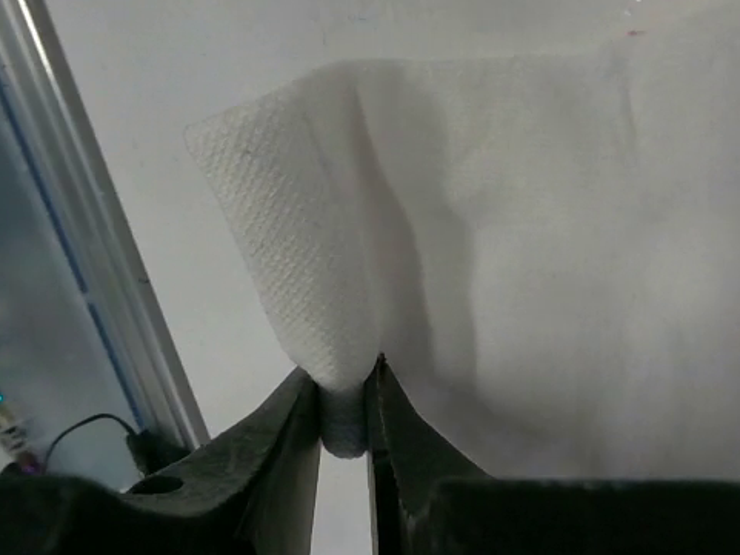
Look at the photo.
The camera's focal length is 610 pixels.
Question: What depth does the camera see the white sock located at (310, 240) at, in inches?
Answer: The white sock located at (310, 240) sits about 4.9 in away.

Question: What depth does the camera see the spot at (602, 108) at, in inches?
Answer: The spot at (602, 108) sits about 4.1 in away.

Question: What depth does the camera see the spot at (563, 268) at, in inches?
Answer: The spot at (563, 268) sits about 4.8 in away.

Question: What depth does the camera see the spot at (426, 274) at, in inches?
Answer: The spot at (426, 274) sits about 5.8 in away.

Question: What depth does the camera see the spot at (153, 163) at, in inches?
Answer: The spot at (153, 163) sits about 8.9 in away.

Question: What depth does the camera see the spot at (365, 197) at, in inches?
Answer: The spot at (365, 197) sits about 5.8 in away.

